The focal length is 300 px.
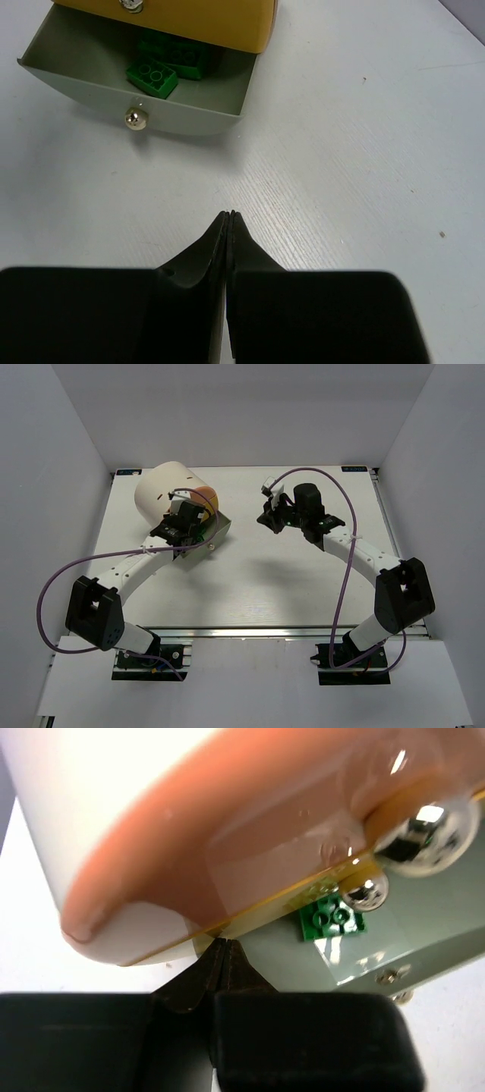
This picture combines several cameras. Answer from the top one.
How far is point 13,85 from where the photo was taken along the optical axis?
37.6 centimetres

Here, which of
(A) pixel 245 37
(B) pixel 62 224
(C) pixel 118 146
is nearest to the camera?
(A) pixel 245 37

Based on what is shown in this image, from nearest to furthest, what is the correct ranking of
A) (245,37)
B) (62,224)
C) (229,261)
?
(229,261)
(245,37)
(62,224)

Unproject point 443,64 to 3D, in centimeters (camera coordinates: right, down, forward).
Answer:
(26.2, -15.9, 38.3)

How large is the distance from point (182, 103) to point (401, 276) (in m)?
0.308

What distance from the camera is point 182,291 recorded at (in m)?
0.042

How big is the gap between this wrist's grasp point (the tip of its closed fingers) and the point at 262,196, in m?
0.189

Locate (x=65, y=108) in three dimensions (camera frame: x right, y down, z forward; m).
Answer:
(-0.221, -0.097, 0.367)

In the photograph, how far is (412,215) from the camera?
33.0 cm

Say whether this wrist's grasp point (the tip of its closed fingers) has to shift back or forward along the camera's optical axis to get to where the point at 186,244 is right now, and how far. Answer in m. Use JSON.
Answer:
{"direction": "forward", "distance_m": 0.172}

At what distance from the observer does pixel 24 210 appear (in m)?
0.332

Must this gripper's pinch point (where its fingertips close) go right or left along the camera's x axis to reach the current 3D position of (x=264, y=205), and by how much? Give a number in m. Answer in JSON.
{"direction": "right", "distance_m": 0.030}

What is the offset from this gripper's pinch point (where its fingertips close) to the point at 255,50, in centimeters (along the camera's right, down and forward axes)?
(1.8, -13.9, 11.7)

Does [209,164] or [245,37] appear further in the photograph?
[209,164]

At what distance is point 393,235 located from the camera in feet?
1.062

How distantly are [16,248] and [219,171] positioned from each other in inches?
9.32

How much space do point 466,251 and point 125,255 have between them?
369mm

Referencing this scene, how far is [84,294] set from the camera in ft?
0.105

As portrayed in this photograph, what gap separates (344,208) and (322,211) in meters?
0.024

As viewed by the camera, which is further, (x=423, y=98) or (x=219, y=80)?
(x=423, y=98)

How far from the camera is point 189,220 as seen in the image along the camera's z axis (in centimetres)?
32.9

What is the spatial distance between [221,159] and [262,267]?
0.898 ft

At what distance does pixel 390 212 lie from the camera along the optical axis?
33.1 cm

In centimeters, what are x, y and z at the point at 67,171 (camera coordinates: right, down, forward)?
(-20.6, -1.7, 34.4)

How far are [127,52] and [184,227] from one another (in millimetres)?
220

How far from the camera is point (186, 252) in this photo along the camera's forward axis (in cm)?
9.4

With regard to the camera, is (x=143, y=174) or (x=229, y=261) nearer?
(x=229, y=261)
